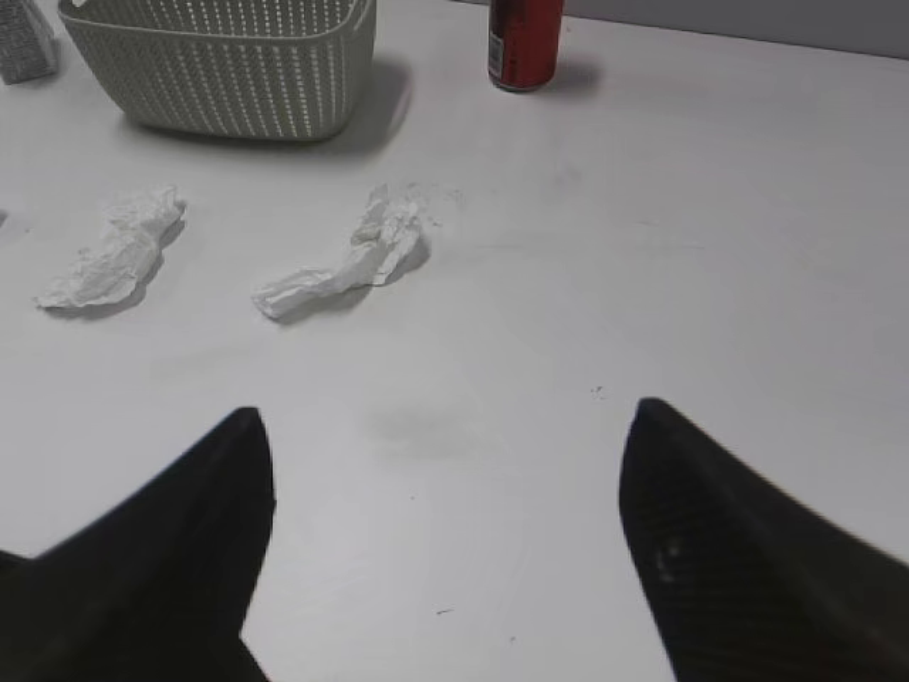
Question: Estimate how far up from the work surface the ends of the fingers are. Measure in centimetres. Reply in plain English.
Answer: The tips are 21.4cm up.

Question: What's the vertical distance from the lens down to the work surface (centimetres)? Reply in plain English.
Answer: It's 32.4cm up.

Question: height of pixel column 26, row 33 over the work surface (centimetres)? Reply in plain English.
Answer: Its height is 4.2cm.

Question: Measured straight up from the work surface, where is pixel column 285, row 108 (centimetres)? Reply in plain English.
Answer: Its height is 3.9cm.

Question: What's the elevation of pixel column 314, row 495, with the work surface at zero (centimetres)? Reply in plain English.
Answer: Its height is 0.0cm.

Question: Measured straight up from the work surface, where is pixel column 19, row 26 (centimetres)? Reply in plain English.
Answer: It's 4.9cm up.

